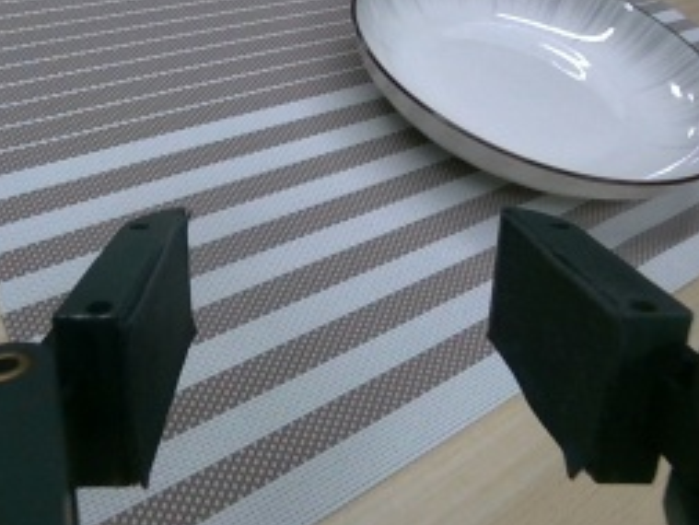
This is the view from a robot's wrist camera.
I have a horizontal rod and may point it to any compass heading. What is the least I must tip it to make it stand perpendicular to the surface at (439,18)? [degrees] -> 63
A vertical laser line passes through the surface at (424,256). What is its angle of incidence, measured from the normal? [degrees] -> 0
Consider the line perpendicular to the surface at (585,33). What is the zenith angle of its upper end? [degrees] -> 42
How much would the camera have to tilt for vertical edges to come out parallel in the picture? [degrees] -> 50
